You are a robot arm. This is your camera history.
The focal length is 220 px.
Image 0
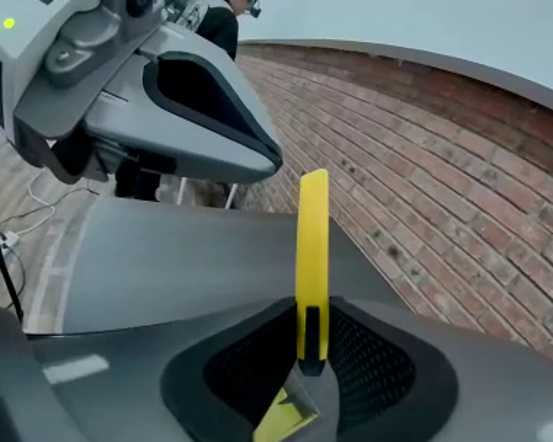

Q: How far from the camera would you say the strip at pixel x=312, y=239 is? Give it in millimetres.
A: 107
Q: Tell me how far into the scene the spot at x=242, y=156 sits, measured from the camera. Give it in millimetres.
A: 114
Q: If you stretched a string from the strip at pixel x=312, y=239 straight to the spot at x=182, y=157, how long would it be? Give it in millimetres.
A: 73
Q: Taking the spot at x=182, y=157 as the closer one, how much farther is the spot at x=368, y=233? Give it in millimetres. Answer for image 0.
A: 641
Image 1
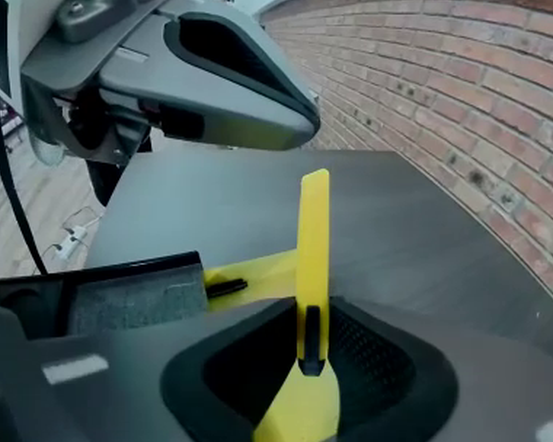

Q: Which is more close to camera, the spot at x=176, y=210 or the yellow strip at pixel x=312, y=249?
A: yellow strip at pixel x=312, y=249
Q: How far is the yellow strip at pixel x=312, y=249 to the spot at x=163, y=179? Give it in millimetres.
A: 419
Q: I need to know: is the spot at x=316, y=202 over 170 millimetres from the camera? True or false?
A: False.
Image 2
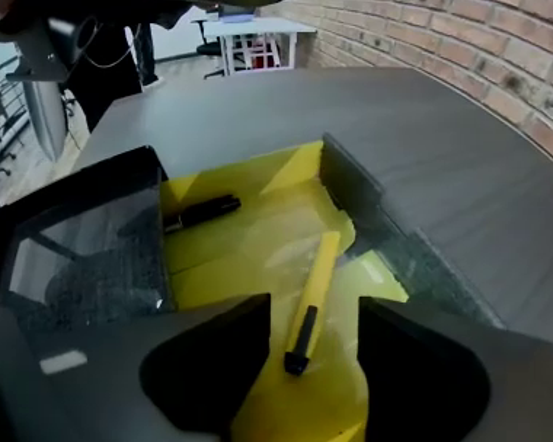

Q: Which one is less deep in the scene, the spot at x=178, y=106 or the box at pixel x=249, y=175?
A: box at pixel x=249, y=175
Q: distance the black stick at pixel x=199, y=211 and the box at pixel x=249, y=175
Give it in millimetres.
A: 51
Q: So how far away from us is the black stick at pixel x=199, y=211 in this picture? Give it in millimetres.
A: 185
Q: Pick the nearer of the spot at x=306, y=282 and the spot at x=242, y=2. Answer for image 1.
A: spot at x=306, y=282
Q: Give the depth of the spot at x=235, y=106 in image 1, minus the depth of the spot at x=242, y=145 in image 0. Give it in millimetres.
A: -28
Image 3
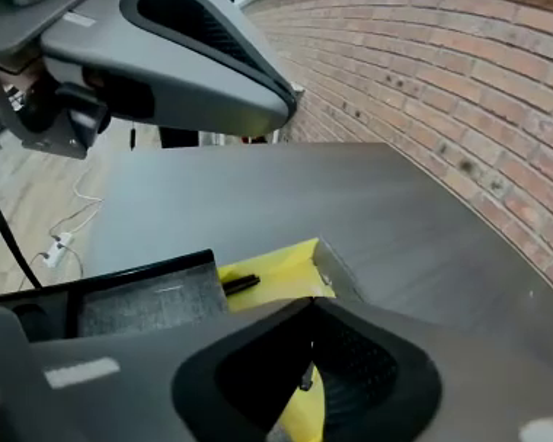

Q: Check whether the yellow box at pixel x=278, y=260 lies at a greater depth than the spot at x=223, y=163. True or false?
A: False.
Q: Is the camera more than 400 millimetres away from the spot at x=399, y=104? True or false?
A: True.
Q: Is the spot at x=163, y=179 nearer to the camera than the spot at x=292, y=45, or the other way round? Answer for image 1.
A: spot at x=163, y=179
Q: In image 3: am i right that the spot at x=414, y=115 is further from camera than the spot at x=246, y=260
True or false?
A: True.
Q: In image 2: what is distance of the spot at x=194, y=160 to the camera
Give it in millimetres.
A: 250
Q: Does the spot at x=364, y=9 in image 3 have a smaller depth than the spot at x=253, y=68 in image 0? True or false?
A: True.
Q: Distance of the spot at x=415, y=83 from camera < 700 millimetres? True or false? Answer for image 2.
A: True.
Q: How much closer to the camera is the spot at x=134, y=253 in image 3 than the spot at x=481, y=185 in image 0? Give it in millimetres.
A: 123
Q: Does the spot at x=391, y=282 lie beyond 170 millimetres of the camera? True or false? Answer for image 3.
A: True.
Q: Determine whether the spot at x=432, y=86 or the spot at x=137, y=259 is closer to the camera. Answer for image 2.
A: spot at x=137, y=259
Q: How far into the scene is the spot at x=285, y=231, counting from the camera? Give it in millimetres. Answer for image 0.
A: 695
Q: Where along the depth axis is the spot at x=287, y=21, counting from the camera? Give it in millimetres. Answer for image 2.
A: 1175
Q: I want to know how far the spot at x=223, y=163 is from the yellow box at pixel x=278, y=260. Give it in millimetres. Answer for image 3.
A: 285
